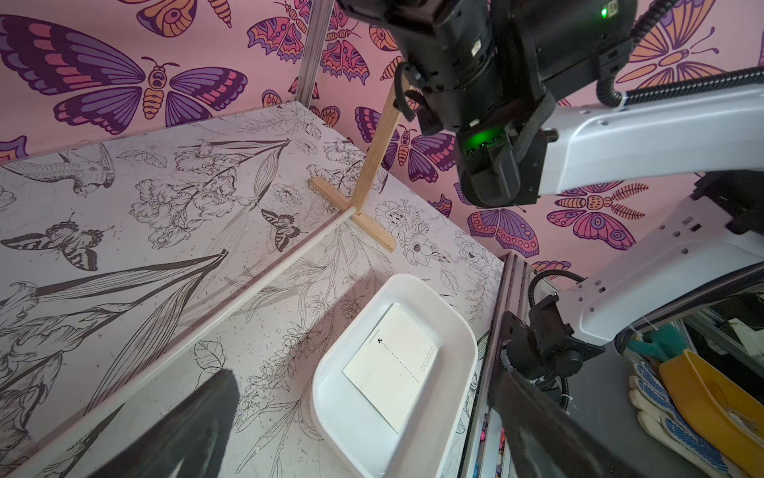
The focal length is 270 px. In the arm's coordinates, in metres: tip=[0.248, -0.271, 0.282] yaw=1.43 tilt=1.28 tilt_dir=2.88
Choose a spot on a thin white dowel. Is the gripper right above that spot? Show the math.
Thin white dowel: pixel (83, 425)
Where the gripper would land: (273, 477)
Error right in the picture ~ -0.179 m
Error up in the picture ~ 0.028 m
Picture right, in the arm's axes = (cos(yaw), sin(yaw)) = (cos(1.43), sin(1.43)) = (0.140, 0.990)
Picture up, in the arm's axes = (-sin(yaw), cos(yaw)) = (-0.990, 0.140)
Move = error right * picture right + error up * picture up = -0.179 * (0.140, 0.990) + 0.028 * (-0.990, 0.140) = (-0.053, -0.173) m
New position = tip + move = (0.248, -0.271) + (-0.053, -0.173) = (0.195, -0.444) m
Distance to move = sqrt((-0.053)**2 + (-0.173)**2) = 0.181 m
Lined up (within 0.02 m)? 0.181 >= 0.02, so no
